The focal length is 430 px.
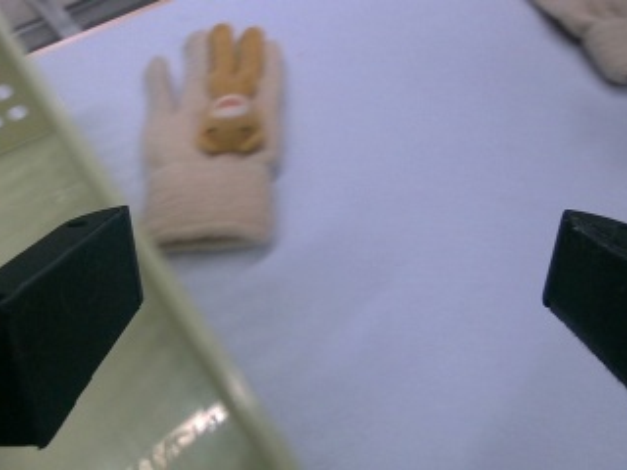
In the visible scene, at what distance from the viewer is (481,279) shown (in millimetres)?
239

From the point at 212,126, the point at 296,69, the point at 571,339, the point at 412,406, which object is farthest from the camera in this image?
the point at 296,69

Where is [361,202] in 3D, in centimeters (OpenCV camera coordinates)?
(3.0, -2.0, 26.3)

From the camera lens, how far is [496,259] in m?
0.25

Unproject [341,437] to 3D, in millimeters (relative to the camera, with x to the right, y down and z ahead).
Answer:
(13, 93, 194)

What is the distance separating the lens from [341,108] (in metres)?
0.31

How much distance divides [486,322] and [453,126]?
144 millimetres

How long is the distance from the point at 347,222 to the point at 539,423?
0.466 feet

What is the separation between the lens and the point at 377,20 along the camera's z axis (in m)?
0.36

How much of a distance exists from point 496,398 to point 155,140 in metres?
0.24

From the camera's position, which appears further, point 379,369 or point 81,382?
point 379,369

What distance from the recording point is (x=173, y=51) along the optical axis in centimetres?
33.6

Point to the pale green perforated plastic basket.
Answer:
[144, 324]

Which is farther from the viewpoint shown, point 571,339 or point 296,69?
point 296,69

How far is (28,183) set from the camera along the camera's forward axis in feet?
0.86

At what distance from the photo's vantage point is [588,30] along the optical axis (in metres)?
0.33

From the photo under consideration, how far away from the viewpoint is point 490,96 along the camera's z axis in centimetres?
31.7

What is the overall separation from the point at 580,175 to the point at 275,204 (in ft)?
0.67
